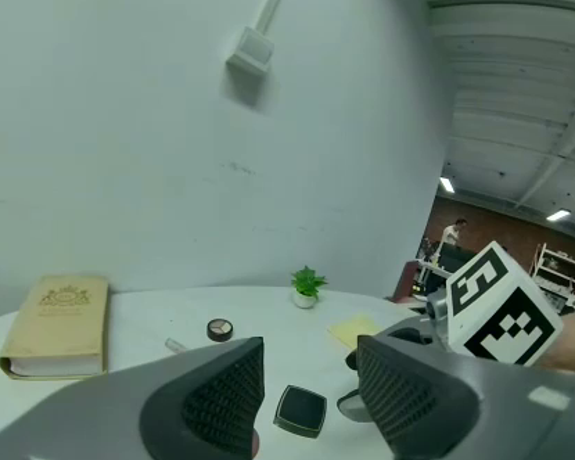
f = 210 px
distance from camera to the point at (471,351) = 8.8 centimetres
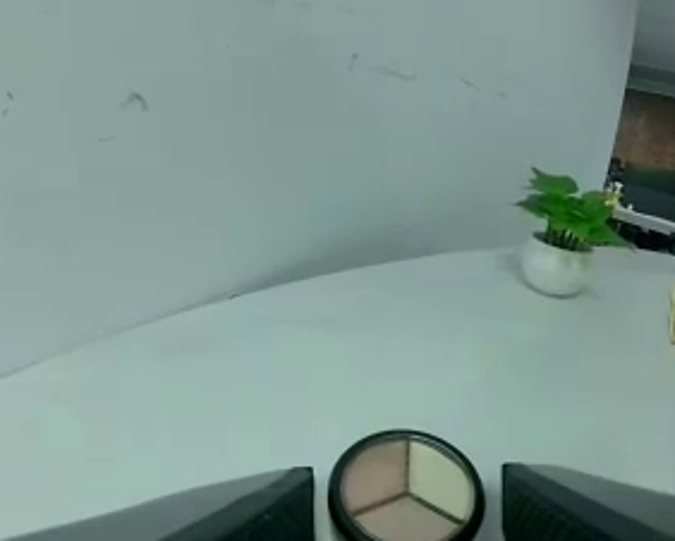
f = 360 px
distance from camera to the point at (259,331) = 21.3 centimetres
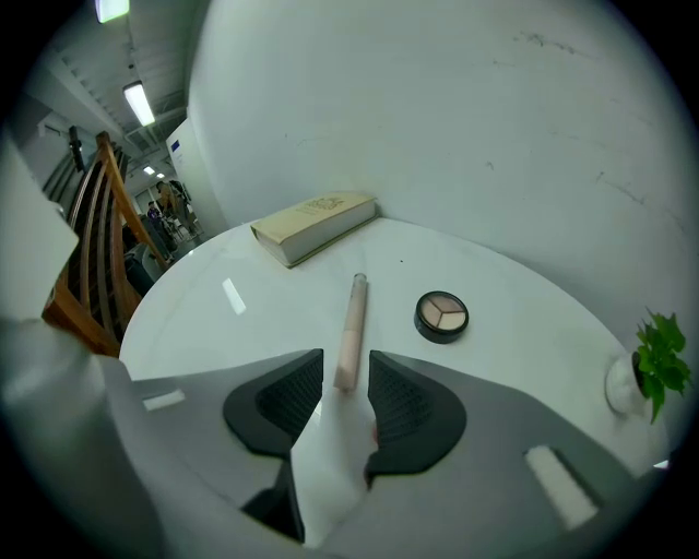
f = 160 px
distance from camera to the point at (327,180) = 39.0 centimetres
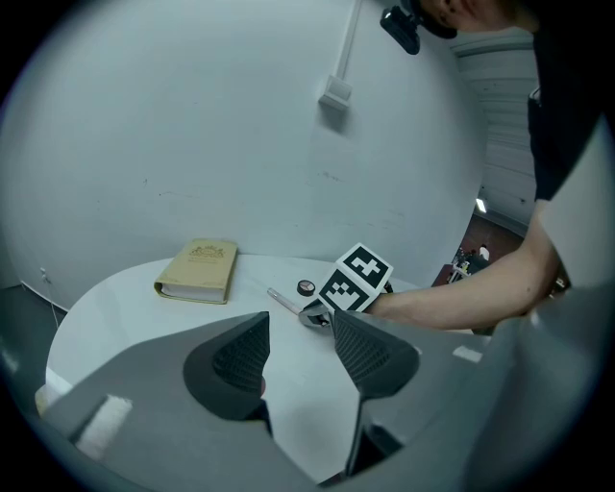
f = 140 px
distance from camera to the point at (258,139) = 34.5 centimetres
